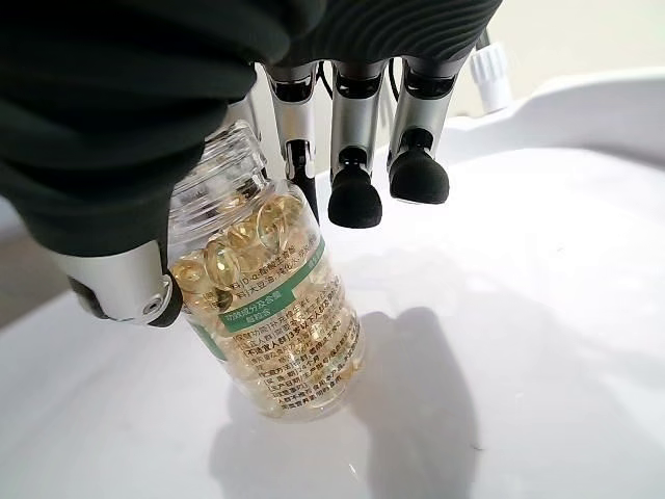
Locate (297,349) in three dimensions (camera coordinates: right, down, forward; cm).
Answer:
(-1.0, 3.3, 10.8)

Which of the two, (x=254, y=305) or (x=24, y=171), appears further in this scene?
(x=254, y=305)

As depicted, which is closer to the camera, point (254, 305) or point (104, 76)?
point (104, 76)

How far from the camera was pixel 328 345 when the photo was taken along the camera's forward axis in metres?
0.12

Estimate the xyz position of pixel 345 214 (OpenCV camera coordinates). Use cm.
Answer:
(0.6, -1.2, 10.5)

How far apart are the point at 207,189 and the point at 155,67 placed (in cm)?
5.1

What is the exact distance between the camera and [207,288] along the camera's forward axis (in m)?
0.09

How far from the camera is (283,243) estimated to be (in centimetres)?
9.3

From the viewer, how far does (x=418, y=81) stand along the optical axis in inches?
3.79

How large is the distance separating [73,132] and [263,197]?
55mm

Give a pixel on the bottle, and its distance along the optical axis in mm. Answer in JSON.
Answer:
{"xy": [275, 313], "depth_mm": 96}

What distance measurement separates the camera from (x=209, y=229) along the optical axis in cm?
8.9

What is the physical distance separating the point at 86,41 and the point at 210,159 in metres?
0.05

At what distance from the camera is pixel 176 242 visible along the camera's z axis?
8.9cm

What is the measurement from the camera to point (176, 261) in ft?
0.30

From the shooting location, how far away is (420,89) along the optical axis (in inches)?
3.85

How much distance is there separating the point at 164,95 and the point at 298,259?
0.06m
